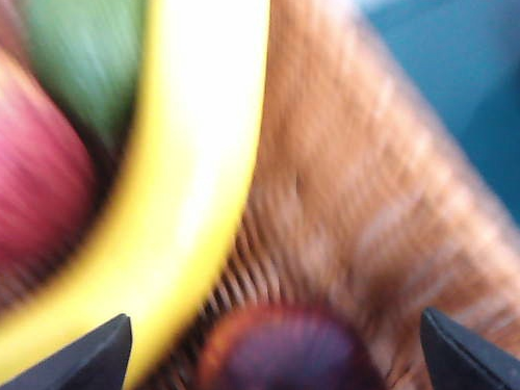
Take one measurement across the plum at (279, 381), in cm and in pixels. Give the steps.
Physical span ≈ 5.4 cm
Endpoints: (197, 381), (383, 381)
Span in pixels = 383 - 197 = 186 px
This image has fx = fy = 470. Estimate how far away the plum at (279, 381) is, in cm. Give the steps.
Distance = focal length * physical span / span in pixels = 470 * 5.4 / 186 = 13.6 cm
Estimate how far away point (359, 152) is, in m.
0.168
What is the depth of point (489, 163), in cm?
21.9
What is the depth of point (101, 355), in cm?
10.4
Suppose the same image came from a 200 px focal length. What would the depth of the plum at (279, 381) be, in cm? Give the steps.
Distance = focal length * physical span / span in pixels = 200 * 5.4 / 186 = 5.8 cm
